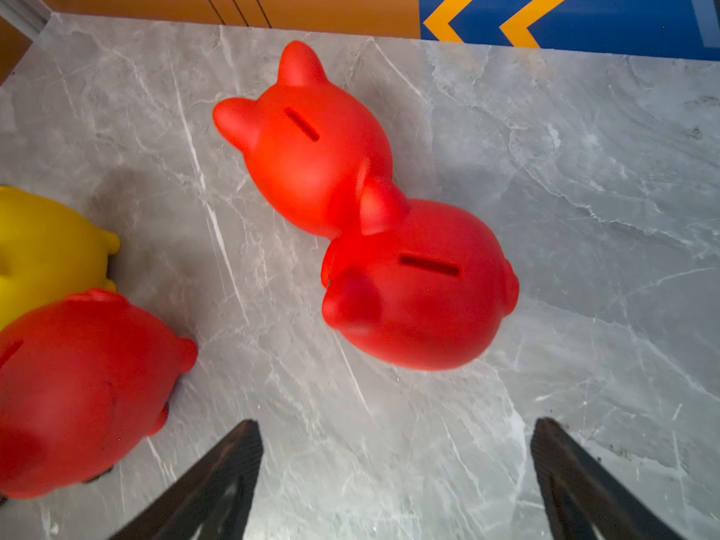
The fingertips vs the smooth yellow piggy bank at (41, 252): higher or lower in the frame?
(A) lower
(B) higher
A
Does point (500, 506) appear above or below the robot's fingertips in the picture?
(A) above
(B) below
B
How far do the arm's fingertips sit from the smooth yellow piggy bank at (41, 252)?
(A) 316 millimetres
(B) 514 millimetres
A
